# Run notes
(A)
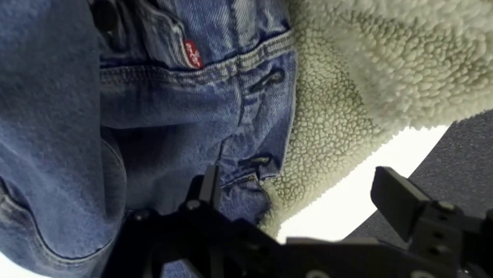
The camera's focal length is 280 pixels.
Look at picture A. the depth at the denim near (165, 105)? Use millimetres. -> 193 millimeters
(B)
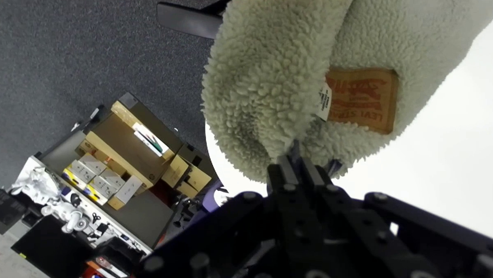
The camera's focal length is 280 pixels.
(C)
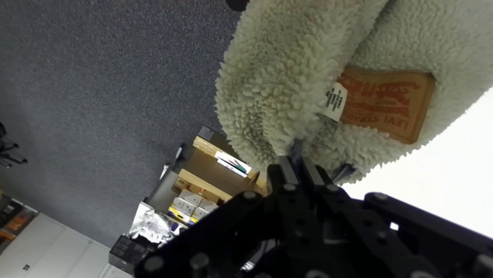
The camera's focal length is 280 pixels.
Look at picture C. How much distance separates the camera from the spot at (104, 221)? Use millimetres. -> 5072 millimeters
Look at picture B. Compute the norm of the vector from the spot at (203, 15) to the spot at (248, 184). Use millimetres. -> 715 millimeters
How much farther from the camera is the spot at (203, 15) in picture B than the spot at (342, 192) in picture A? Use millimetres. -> 470 millimeters
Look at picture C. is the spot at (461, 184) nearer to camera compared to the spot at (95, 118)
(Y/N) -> Y
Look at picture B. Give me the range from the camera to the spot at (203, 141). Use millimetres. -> 2273 millimeters
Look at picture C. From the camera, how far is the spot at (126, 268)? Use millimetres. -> 2416 millimeters
